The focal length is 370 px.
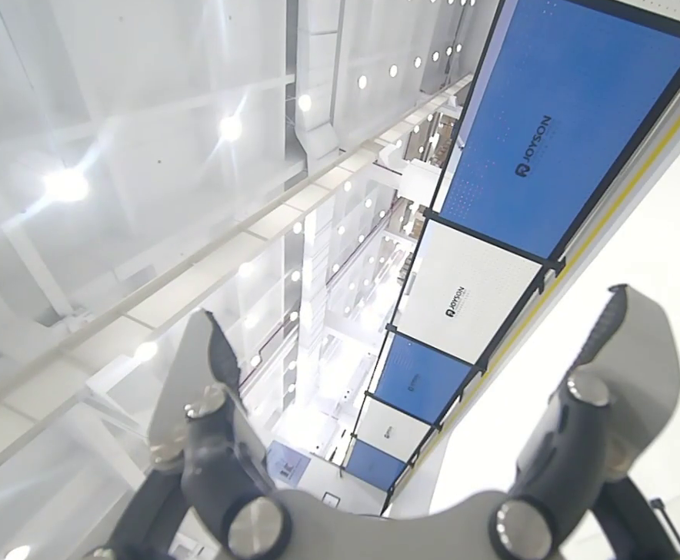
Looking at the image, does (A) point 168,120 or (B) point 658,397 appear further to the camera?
(A) point 168,120

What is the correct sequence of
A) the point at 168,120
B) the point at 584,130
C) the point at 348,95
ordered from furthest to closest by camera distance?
the point at 348,95
the point at 168,120
the point at 584,130

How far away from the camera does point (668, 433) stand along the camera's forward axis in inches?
7.84

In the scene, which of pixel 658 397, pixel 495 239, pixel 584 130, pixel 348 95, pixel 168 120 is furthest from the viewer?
pixel 348 95

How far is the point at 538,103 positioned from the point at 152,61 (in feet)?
11.584

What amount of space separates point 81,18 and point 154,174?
133.4 cm

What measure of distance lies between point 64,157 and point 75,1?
1.209m

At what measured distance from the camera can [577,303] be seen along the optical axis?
0.417 m

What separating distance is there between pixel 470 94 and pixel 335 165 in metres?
4.092

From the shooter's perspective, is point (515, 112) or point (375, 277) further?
point (375, 277)

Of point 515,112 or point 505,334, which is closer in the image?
point 515,112

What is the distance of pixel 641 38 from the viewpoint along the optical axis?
1.492 metres

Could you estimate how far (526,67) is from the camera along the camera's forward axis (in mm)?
1807

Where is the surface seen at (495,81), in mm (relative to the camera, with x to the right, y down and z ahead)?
(920, -1157, 1921)

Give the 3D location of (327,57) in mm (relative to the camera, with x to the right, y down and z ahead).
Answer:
(-92, -3159, 5154)

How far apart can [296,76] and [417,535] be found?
19.041 feet

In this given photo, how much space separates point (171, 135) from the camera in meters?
4.097

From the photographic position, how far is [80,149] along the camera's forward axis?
359.6cm

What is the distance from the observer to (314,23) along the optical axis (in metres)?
4.773

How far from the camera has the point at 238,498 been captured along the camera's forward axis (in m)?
0.067

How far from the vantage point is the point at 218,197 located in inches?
190.46

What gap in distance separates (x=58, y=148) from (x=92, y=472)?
384.4 cm

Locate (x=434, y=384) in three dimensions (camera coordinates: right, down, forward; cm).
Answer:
(97.3, 102.9, 327.7)
